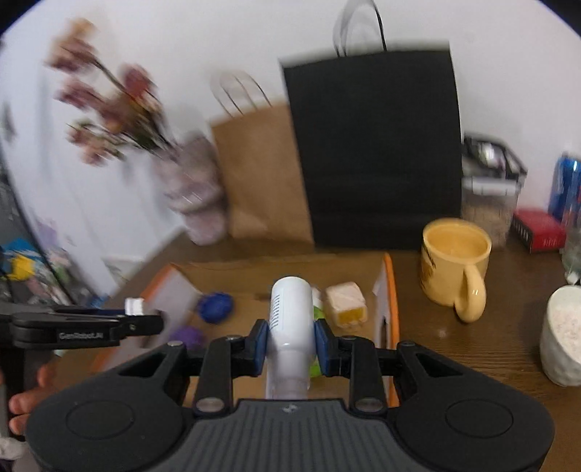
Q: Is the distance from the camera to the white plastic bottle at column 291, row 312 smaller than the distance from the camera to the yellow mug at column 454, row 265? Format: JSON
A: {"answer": true}
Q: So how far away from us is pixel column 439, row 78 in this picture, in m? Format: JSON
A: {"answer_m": 0.252}
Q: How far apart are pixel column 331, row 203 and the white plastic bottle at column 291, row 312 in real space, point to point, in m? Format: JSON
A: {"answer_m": 0.327}
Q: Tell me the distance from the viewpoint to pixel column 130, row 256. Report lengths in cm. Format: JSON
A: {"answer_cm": 101.2}
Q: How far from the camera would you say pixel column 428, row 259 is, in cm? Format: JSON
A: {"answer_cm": 30.7}
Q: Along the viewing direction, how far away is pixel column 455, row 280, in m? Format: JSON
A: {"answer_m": 0.281}
